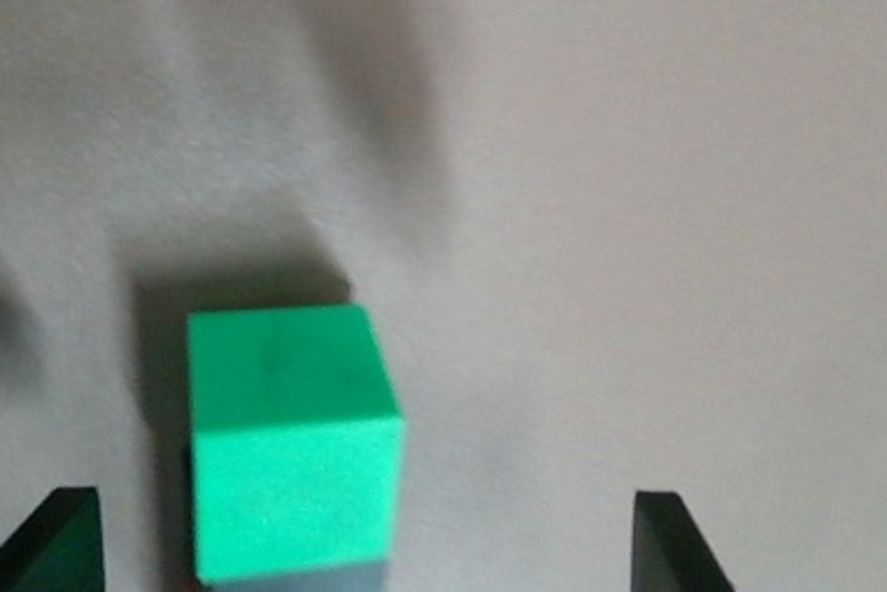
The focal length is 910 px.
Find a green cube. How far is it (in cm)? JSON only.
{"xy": [296, 420], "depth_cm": 14.2}
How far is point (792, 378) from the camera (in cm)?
25.8
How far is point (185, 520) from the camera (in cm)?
20.5
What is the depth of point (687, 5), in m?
0.187
